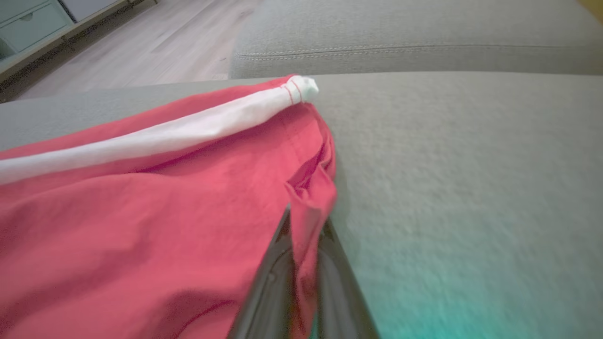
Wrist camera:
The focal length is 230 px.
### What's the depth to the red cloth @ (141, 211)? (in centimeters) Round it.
roughly 10 cm

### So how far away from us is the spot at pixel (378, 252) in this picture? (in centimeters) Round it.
roughly 9 cm

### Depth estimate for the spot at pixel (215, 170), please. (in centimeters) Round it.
roughly 11 cm

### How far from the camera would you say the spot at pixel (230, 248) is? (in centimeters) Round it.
roughly 9 cm

